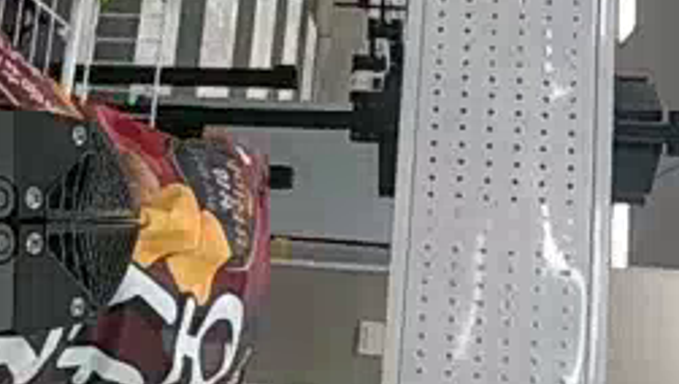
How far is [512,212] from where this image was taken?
1.761 feet

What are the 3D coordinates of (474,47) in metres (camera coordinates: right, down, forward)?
(0.129, -0.138, 0.568)

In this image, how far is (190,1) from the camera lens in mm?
3265

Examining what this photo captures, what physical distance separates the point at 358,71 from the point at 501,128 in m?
9.091

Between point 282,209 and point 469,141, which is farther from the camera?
point 282,209

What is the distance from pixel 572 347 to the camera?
1.663 feet

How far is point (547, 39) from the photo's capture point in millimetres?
569

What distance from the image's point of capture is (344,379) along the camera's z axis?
2.143 metres

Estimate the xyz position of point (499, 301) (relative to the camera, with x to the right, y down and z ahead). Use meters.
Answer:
(0.141, 0.098, 0.520)

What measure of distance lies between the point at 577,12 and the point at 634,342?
1.819 metres

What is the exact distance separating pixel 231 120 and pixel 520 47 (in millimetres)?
1092

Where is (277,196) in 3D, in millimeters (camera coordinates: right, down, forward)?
(-247, 18, 2318)

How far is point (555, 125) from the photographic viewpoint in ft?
1.815

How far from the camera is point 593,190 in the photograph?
53.8 centimetres

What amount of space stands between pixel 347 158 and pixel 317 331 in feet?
2.219

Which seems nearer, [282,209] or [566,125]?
[566,125]

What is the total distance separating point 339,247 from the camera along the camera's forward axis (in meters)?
2.297

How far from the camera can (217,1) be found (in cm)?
365.5

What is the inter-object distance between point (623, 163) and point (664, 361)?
0.942m

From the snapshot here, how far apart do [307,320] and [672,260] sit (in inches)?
77.82
